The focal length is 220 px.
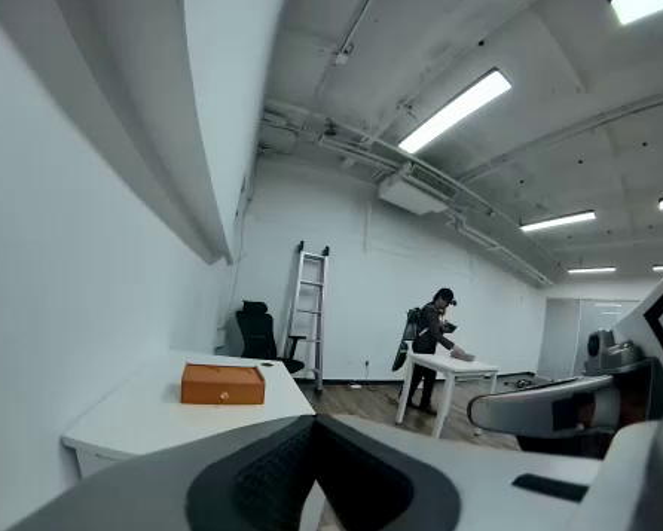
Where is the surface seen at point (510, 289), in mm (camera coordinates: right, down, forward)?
(4652, 443, 5027)

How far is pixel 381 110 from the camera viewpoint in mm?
2461

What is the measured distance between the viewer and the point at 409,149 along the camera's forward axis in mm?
2447

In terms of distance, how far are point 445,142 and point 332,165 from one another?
66.29 inches

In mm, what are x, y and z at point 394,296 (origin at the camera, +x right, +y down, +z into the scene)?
(1043, 495, 3611)

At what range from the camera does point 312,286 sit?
3.098m

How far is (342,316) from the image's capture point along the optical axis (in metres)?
3.221

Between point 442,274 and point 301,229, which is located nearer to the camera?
point 301,229

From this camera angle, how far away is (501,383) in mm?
3812

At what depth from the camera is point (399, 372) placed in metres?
3.436

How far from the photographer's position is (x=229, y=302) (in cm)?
264.4

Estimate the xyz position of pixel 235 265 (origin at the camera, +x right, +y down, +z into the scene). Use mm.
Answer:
(-1239, -25, 2772)

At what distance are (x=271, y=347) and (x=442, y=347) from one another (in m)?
3.081

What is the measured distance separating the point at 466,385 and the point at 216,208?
4.787 metres

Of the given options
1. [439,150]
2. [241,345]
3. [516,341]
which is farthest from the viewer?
[516,341]

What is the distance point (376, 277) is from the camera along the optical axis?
11.625 feet

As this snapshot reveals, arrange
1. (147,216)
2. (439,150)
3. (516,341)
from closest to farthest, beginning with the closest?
1. (147,216)
2. (439,150)
3. (516,341)

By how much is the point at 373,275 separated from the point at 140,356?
322.5 centimetres

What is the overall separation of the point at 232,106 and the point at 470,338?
5181mm

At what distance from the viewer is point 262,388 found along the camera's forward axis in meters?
0.587

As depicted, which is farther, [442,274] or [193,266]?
[442,274]

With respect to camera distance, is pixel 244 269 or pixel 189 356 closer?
pixel 189 356

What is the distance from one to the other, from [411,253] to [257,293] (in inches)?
104.12
